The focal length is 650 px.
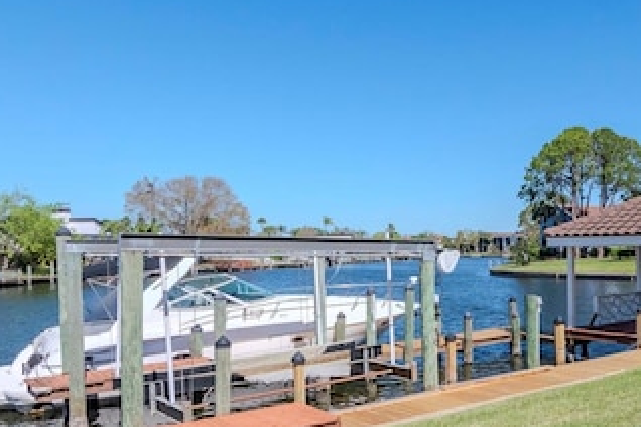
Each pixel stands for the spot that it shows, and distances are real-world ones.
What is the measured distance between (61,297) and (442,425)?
27.8 feet

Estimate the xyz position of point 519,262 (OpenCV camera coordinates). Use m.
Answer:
(23.77, 5.96, 74.91)

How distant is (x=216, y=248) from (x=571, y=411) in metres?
5.93

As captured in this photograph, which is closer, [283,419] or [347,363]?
[283,419]

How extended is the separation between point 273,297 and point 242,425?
11.5 meters

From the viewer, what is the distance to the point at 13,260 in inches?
2838

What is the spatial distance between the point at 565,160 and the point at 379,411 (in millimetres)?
57915

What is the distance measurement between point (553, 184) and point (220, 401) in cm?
5856

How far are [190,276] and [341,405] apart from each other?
21.4ft

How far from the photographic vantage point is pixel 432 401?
32.3 ft

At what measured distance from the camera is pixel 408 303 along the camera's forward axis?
622 inches

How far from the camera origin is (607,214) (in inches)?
622

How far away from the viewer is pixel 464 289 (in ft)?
155

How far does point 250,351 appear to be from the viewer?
58.0ft

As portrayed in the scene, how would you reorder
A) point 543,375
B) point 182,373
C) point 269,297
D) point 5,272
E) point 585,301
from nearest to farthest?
point 543,375 → point 182,373 → point 269,297 → point 585,301 → point 5,272

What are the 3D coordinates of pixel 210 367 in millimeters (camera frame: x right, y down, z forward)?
(-2273, 3362, 14643)

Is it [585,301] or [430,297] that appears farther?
[585,301]

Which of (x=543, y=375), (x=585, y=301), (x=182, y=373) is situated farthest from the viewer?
(x=585, y=301)

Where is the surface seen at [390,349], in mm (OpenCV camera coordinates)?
(1881, 3626, 17092)

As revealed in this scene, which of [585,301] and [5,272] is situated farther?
[5,272]

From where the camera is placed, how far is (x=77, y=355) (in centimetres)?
1297

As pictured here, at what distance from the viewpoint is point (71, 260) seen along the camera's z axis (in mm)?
13165

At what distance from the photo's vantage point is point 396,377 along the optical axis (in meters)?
16.6
